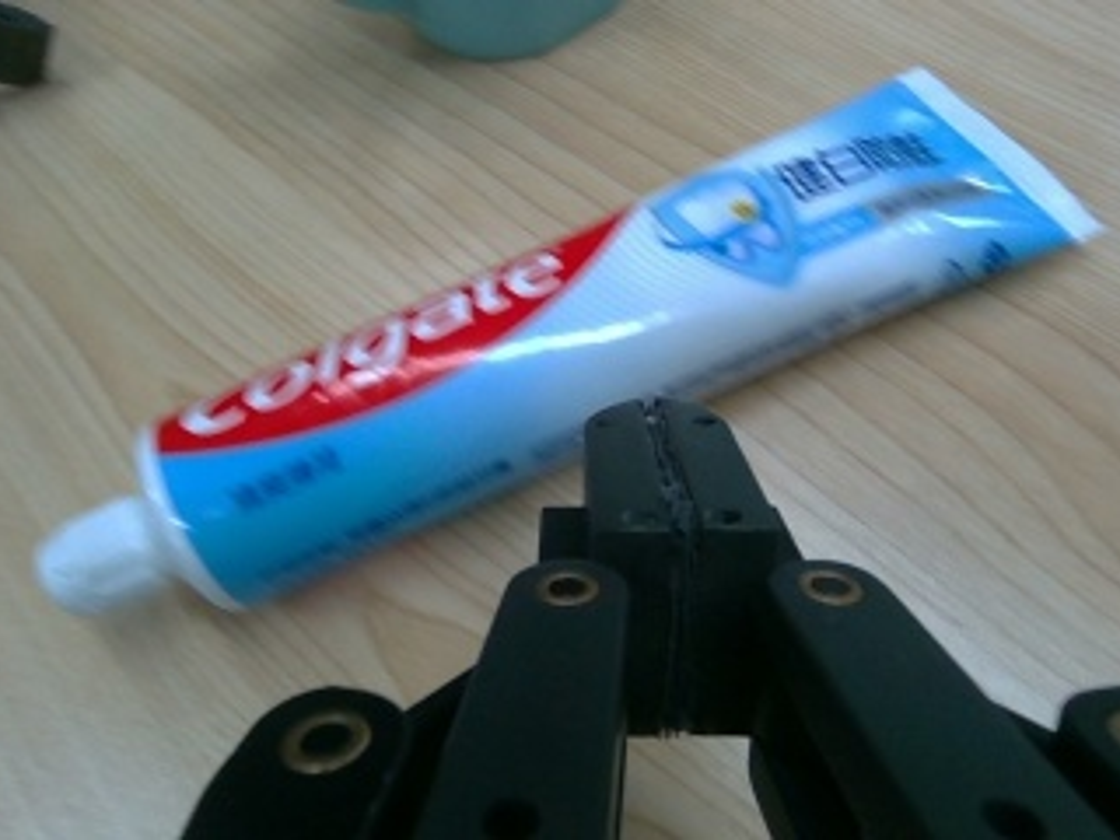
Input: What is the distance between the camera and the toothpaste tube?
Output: 155 mm
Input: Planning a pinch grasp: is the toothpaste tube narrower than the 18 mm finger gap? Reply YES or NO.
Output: NO
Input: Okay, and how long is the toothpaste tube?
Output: 220 mm
